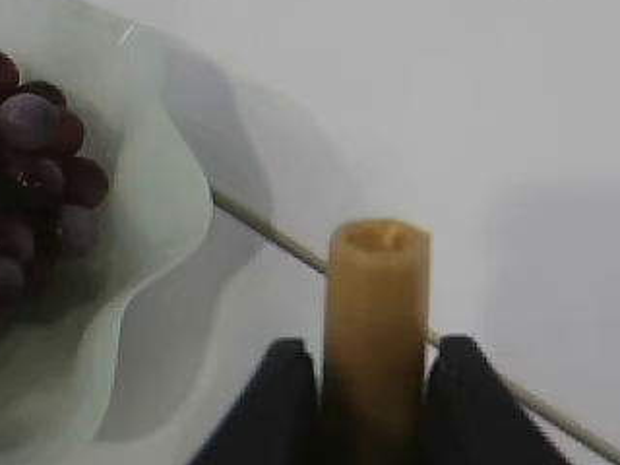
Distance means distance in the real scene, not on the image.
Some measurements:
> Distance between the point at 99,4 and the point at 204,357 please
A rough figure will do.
18 centimetres
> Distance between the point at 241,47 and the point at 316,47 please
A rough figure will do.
3 centimetres
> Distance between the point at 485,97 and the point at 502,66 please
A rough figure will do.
2 centimetres
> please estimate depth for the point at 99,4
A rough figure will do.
41 centimetres
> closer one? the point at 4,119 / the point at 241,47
The point at 4,119
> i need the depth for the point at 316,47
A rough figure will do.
39 centimetres
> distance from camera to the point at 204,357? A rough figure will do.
32 centimetres
